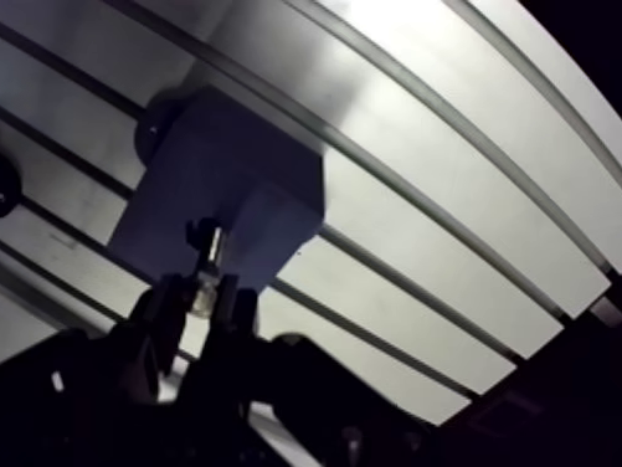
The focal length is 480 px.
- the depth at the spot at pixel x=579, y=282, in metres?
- 0.300 m
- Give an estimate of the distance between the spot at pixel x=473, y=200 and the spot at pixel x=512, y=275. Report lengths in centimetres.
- 7.2 cm
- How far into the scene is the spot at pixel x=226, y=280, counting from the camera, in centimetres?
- 16.6 cm
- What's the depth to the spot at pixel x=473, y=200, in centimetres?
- 27.2 cm
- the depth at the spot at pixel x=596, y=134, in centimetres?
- 24.6 cm
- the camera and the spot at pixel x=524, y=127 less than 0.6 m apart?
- Yep
